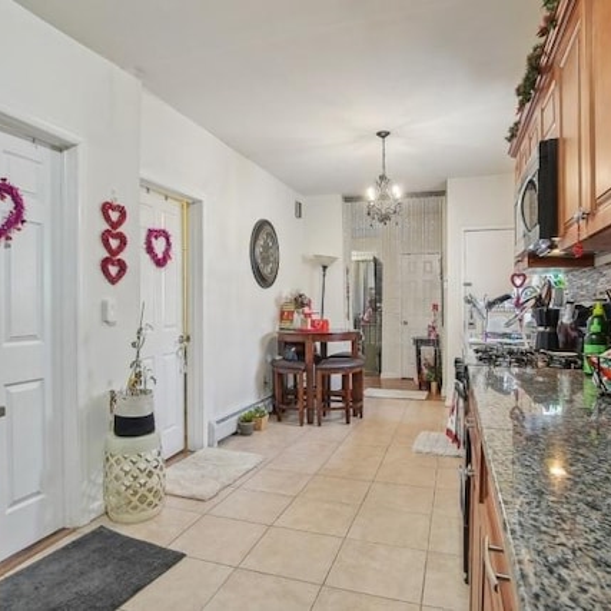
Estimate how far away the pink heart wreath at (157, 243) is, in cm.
326.4
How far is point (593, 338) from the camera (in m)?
1.887
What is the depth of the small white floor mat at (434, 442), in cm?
369.1
